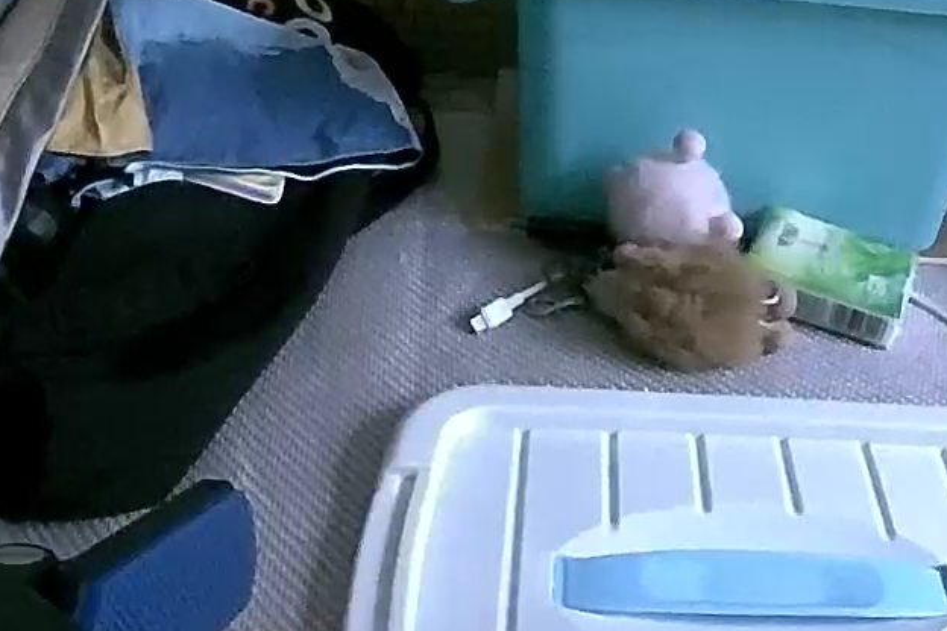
With the origin at the green tissue pack and x increasing to the left in the image, is the pink plush @ <665, 197>'s x coordinate positive or negative?

positive

If something is placed just left of the green tissue pack in the picture, is it on the side of the green tissue pack that faces the brown plush @ <698, 307>?

yes

Were the photo printed and hung upside down on a wall, which of the brown plush @ <698, 307> or the pink plush @ <665, 197> would be seen nearer the floor?

the pink plush

If this photo were flipped horizontally, which side would the pink plush @ <665, 197> be on, right or left?

left

